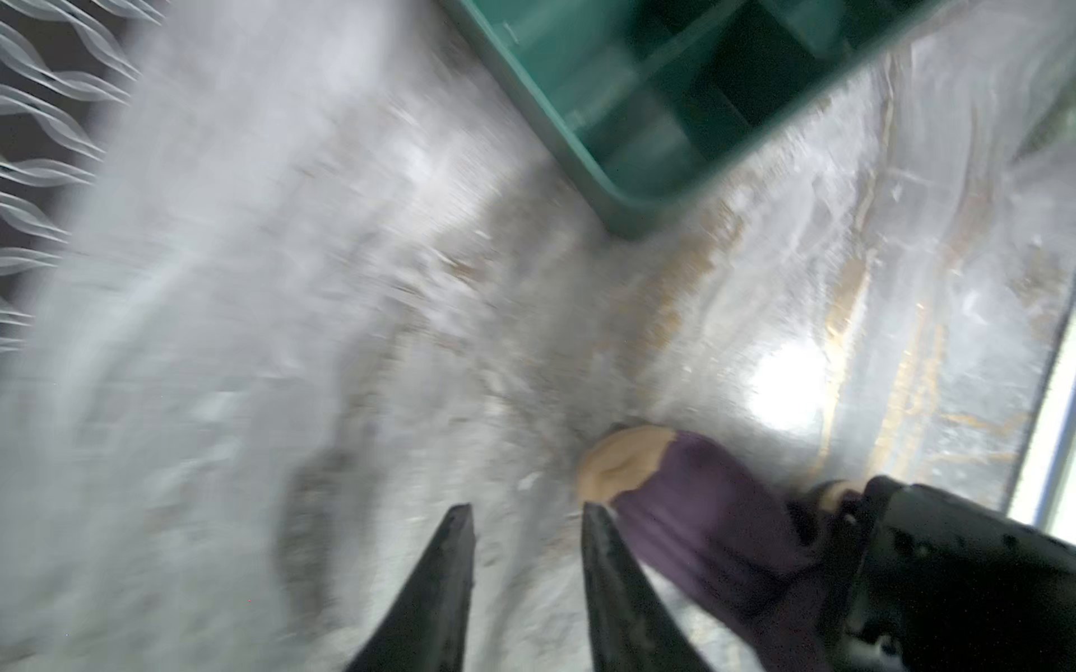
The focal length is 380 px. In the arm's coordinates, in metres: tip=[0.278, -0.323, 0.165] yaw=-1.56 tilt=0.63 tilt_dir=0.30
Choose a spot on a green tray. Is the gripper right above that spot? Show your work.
Green tray: pixel (618, 59)
Where the gripper would land: (575, 436)
Offset right in the picture ≈ 0.037 m
Offset up in the picture ≈ 0.244 m
Picture right, in the arm's axes = (cos(yaw), sin(yaw)) = (cos(-1.56), sin(-1.56)) = (0.011, -1.000)
Picture up, in the arm's axes = (-sin(yaw), cos(yaw)) = (1.000, 0.011)
Move = offset right · picture right + offset up · picture up = 0.037 · (0.011, -1.000) + 0.244 · (1.000, 0.011) = (0.244, -0.034) m
Target = tip + move = (0.278, -0.323) + (0.244, -0.034) = (0.522, -0.357) m
Length of the move = √(0.244² + (-0.034)²) = 0.246 m
Lined up (within 0.02 m)? 0.246 ≥ 0.02, so no
